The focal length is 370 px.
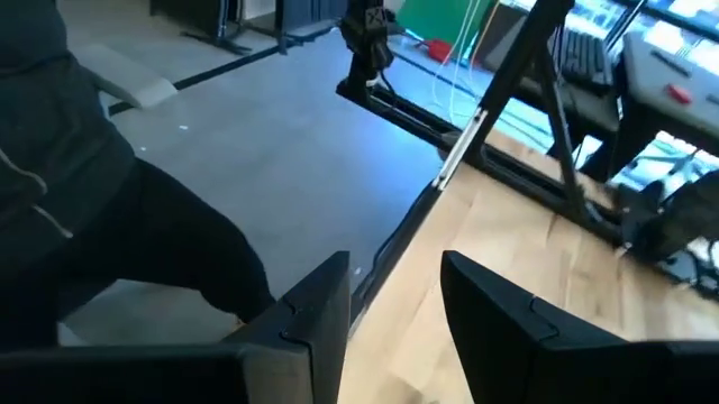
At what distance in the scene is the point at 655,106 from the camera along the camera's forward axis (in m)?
0.795

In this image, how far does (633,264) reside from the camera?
61.8 cm

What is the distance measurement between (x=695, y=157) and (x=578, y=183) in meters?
0.440

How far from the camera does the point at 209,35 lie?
257.0 cm

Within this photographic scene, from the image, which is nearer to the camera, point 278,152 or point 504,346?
point 504,346

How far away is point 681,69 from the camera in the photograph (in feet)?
3.310

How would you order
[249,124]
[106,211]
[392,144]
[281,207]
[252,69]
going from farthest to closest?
[252,69] > [392,144] > [249,124] > [281,207] > [106,211]

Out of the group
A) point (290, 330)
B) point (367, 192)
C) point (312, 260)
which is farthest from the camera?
point (367, 192)

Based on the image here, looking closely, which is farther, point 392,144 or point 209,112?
point 392,144

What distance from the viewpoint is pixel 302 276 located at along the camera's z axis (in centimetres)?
141.7

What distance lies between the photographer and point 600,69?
1.002 metres

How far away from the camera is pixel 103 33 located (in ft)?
7.338

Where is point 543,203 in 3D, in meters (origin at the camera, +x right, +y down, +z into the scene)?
(0.325, 0.002, 0.667)

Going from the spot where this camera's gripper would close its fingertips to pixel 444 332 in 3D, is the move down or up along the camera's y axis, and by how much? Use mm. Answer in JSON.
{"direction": "down", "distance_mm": 137}

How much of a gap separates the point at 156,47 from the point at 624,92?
99.23 inches

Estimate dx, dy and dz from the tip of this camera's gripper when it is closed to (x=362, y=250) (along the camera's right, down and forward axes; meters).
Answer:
(-0.028, 0.191, 1.470)

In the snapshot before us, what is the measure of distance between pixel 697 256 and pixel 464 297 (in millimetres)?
786

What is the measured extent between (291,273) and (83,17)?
2.279 meters

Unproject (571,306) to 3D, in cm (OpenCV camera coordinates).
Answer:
(29.2, 14.9, 51.4)

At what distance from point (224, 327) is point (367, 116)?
1.575m

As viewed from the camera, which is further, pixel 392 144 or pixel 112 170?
pixel 392 144

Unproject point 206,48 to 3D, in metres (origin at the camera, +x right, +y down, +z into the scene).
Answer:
(-1.079, -1.036, 2.428)

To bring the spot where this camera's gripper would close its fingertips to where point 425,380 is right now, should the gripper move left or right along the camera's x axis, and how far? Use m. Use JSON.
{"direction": "right", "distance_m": 0.052}

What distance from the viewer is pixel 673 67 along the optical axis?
1010 millimetres

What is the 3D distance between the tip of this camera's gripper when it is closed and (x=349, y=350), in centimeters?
31.4

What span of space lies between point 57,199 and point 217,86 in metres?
1.896

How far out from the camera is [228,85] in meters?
2.187
